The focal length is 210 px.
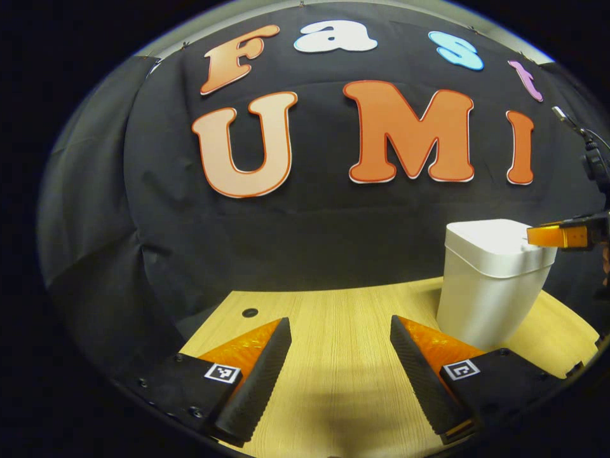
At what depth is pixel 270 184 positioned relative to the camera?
18.97 inches

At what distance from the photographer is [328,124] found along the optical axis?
1.368 ft

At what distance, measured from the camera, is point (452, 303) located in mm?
328

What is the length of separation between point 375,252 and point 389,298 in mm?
176

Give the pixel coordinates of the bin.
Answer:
[486, 287]

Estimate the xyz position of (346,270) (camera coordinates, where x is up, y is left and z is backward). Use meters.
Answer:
(-0.139, -0.120, -0.576)

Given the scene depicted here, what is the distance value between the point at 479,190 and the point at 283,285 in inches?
27.23

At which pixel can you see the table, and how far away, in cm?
(337,305), 56.1 cm

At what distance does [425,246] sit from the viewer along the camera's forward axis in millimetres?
512

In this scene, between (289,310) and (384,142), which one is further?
(289,310)

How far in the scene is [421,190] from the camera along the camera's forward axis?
45.8 centimetres

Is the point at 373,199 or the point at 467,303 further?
the point at 373,199

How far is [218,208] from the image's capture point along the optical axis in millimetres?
538

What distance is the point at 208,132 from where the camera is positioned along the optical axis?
1.461 feet

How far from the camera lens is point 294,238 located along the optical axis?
55.2 centimetres

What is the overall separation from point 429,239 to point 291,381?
555 millimetres

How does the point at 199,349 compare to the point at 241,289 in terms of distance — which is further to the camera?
the point at 241,289

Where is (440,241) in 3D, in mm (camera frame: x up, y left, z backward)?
(-40, -394, -499)

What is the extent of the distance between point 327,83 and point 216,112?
29.8 cm
